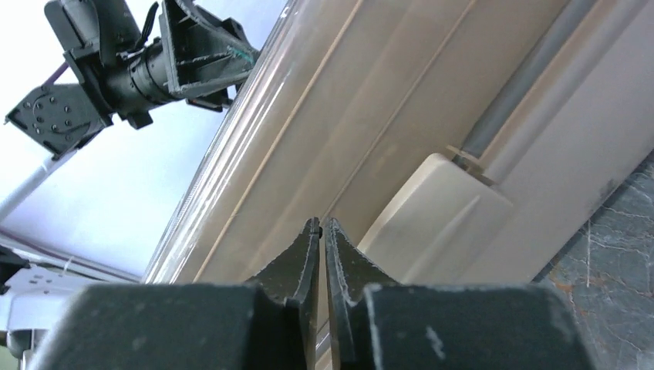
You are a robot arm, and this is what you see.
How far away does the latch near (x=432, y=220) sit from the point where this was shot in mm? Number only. 152
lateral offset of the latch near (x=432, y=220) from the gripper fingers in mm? right 50
